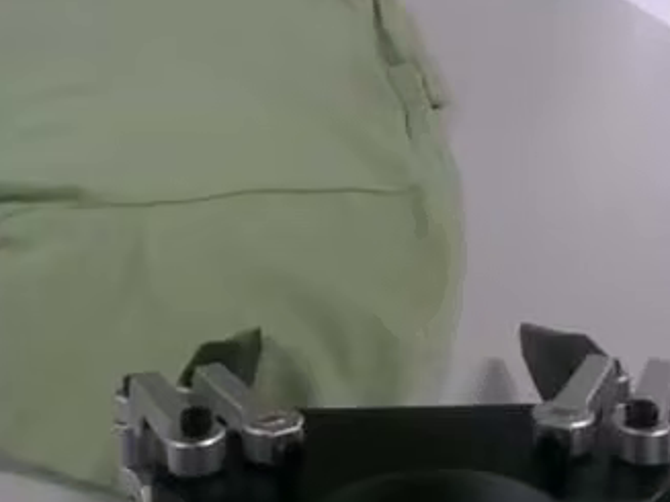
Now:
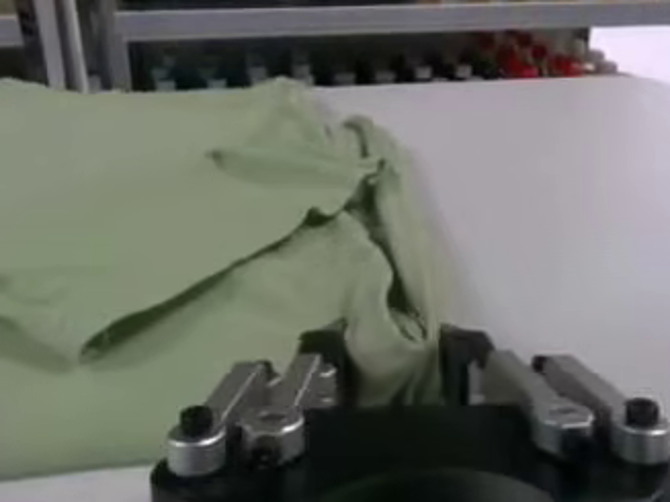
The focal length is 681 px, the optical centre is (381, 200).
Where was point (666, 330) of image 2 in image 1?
[556, 95]
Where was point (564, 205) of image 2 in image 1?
[511, 39]
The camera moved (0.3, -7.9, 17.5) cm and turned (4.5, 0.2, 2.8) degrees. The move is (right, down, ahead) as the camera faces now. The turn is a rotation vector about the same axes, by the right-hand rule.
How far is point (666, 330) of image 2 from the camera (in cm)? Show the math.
Match in image 1: (556, 95)
Lens distortion: small
With the camera's turn undone = (556, 95) rotated by (-4.5, -0.2, -2.8) degrees = (548, 141)
Shift in y = 141 − 330 = -189 px
Pixels from centre = 141 − 200 = -59 px
Depth = (focal length × move down − pixels from centre × move ahead) / shift = (681 × (-7.9) − (-59) × 17.5) / (-189) = (-5379.9 − (-1032.5)) / (-189) = -4347.4 / (-189) = 23.0 cm
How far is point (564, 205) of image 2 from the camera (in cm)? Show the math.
Match in image 1: (511, 39)
Lens distortion: small
With the camera's turn undone = (511, 39) rotated by (-4.5, -0.2, -2.8) degrees = (500, 89)
Shift in y = 89 − 205 = -116 px
Pixels from centre = 89 − 200 = -111 px
Depth = (focal length × move down − pixels from centre × move ahead) / shift = (681 × (-7.9) − (-111) × 17.5) / (-116) = (-5379.9 − (-1942.5)) / (-116) = -3437.4 / (-116) = 29.6 cm
